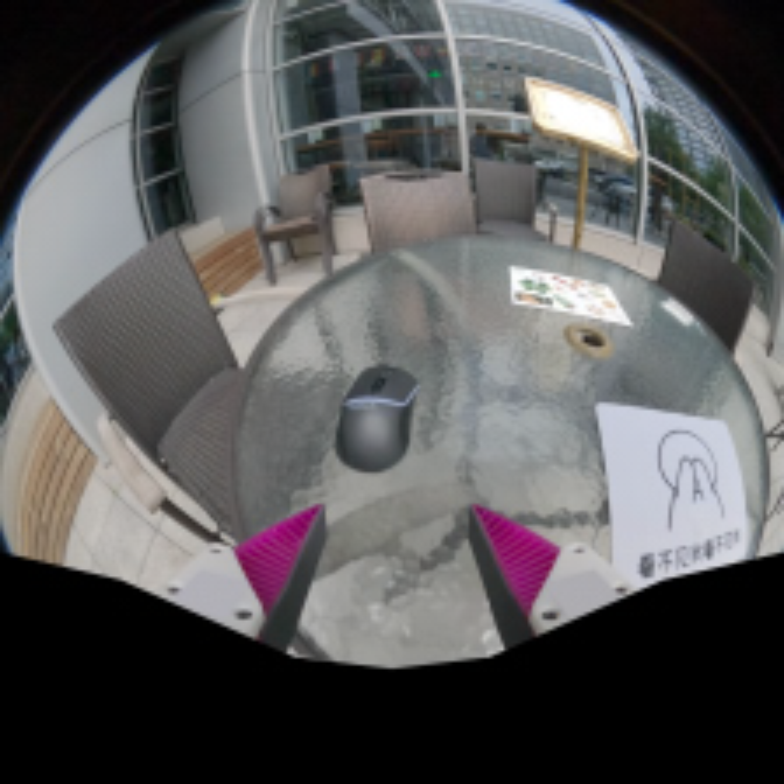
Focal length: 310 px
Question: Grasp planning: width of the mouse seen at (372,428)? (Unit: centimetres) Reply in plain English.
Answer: Just about 6cm.

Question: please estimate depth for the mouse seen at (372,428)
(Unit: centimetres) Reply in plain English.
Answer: It's roughly 25cm from the lens.

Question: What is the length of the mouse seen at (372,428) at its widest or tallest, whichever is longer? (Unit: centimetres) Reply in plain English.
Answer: About 10cm, I think.

